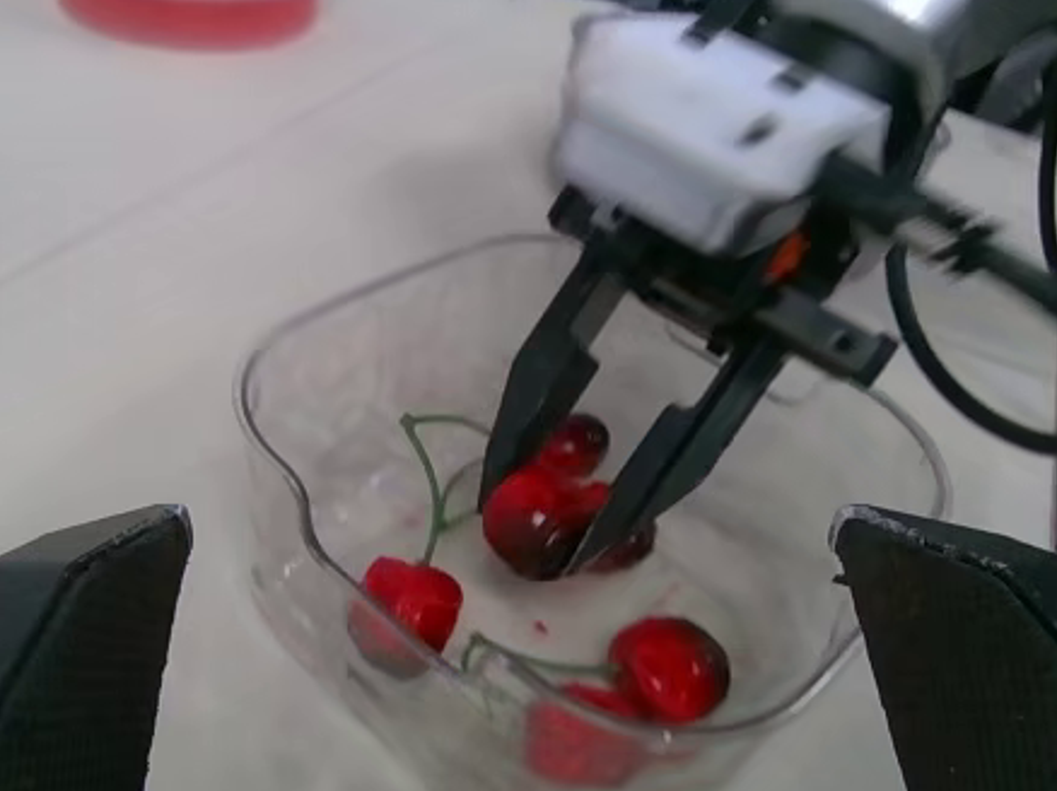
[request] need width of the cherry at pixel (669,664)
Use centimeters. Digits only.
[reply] 3.0
